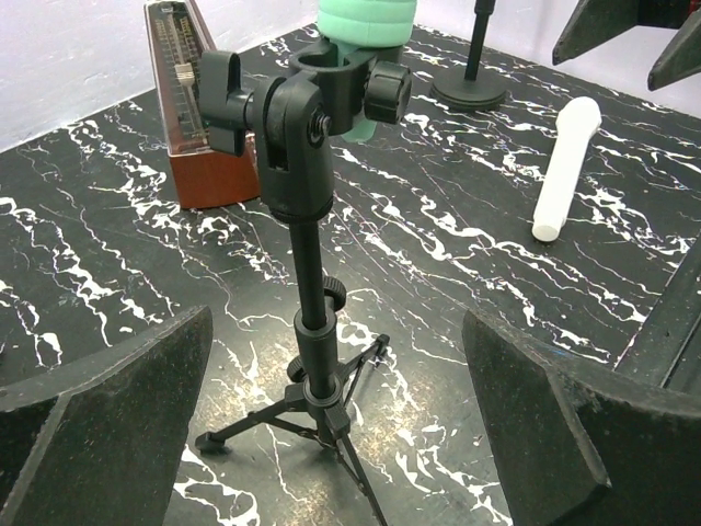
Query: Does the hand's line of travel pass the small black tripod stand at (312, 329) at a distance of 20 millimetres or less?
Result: No.
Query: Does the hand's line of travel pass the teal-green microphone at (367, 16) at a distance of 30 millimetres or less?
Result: No.
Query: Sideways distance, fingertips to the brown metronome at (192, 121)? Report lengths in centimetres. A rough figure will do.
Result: Left 15 centimetres.
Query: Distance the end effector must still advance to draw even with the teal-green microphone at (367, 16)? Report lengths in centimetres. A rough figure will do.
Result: About 6 centimetres.
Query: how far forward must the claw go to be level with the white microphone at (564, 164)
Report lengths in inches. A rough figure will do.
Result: About 12 inches.
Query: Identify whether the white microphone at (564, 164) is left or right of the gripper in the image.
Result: Right.
